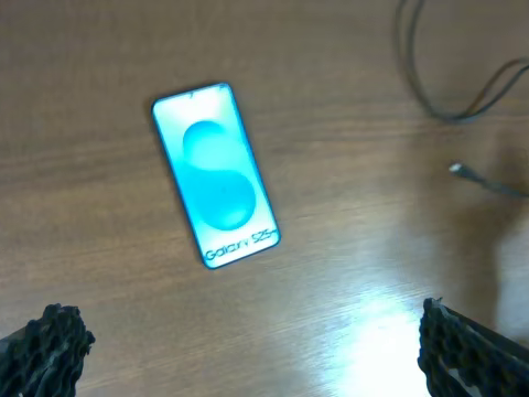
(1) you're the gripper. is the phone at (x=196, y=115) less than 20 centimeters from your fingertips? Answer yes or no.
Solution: No
